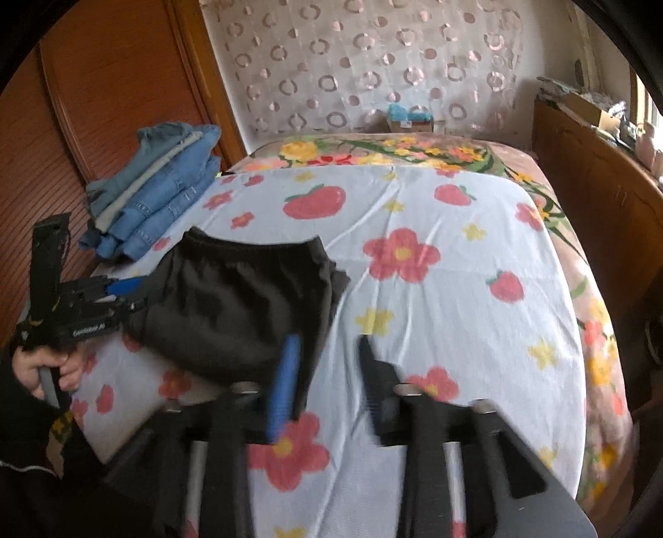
Looking at the spot at pixel [503, 354] and the spot at pixel [247, 287], the one further back is the spot at pixel [247, 287].
The spot at pixel [469, 128] sits 143.1cm from the camera.
A string stretched from the spot at pixel [247, 287] to the spot at pixel [469, 128] would measure 199.1cm.
Between the spot at pixel [282, 404] and the spot at pixel [209, 306], the object deeper in the scene is the spot at pixel [209, 306].
Seen from the camera, the spot at pixel [493, 140] lies at a depth of 140.6cm.
